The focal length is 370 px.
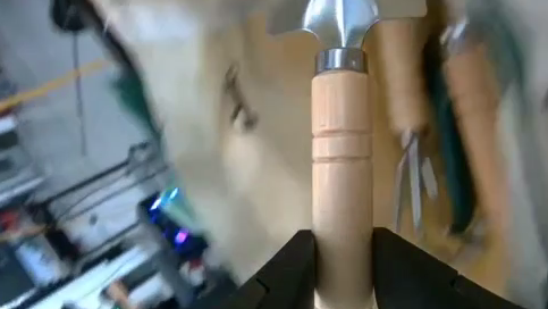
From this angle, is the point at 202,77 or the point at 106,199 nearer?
the point at 202,77

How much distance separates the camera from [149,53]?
0.123m

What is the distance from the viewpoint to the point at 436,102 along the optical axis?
0.534 feet

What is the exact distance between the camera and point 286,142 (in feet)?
0.469

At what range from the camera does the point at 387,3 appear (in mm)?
103

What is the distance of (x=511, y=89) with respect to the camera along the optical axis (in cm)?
12.9

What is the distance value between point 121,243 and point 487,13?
327.9 centimetres

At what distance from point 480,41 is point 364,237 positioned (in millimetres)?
91

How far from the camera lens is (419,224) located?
17.3 centimetres

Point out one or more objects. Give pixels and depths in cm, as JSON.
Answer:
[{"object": "small fork-rake", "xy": [415, 185], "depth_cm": 17.3}, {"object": "wooden-handled trowel", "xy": [344, 140], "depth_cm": 9.5}]

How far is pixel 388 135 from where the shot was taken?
16.8cm

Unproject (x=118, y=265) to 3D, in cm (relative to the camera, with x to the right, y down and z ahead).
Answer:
(-124.1, 89.2, 300.0)

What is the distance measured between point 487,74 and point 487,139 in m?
0.024

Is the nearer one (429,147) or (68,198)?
(429,147)

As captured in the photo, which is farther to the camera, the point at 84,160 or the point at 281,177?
the point at 84,160

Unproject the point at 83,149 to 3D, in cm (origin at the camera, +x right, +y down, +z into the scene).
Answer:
(-217.7, -5.0, 441.1)

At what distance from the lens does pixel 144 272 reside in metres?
2.757

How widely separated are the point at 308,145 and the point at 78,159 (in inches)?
190.82
